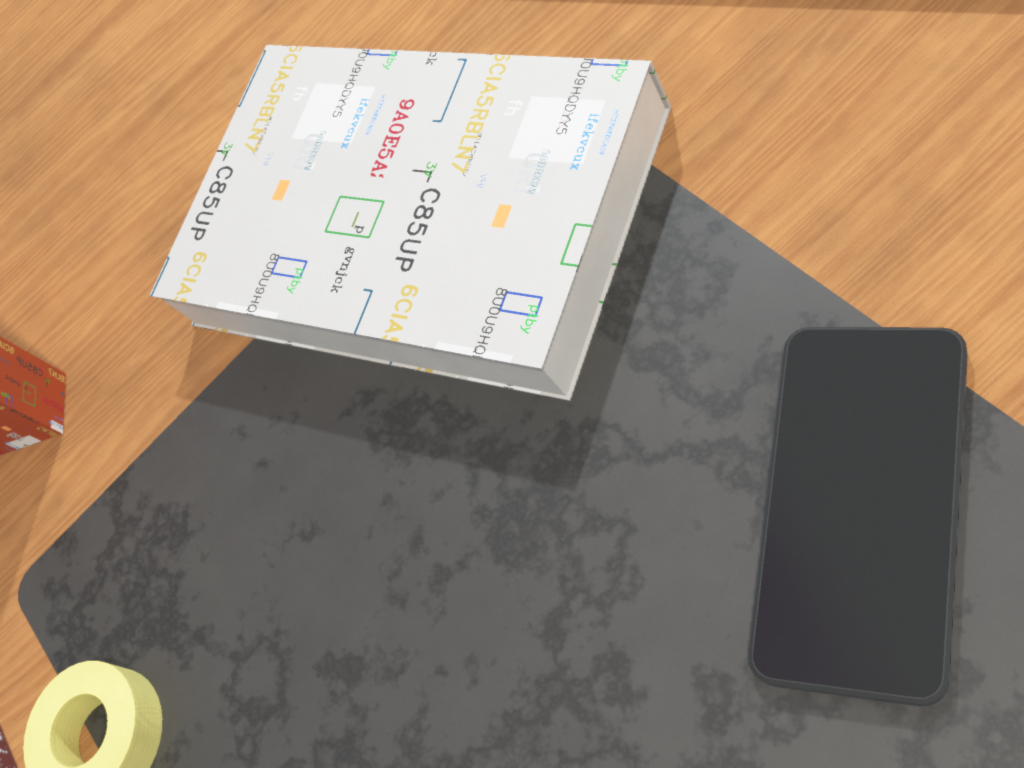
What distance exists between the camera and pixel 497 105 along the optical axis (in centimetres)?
54.6

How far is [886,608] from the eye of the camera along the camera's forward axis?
1.365ft

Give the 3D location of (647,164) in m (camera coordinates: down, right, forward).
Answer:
(-0.103, 0.063, 0.542)

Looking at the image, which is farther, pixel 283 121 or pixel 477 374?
pixel 283 121

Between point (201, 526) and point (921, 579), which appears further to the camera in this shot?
point (201, 526)

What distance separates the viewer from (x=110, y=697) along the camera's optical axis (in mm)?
517

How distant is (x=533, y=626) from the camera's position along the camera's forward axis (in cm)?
47.4

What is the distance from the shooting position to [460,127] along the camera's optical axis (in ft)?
1.803

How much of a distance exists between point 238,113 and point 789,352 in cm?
32.3

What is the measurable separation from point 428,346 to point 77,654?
0.233 meters

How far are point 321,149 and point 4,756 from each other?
1.413m

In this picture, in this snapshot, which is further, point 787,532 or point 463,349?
point 463,349

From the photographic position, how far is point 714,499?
46.6 centimetres

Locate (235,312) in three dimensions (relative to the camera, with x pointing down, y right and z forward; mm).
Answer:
(-35, -135, 566)

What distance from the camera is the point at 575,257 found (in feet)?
1.623

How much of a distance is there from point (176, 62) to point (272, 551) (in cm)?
33.7

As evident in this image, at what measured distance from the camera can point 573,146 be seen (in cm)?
51.9
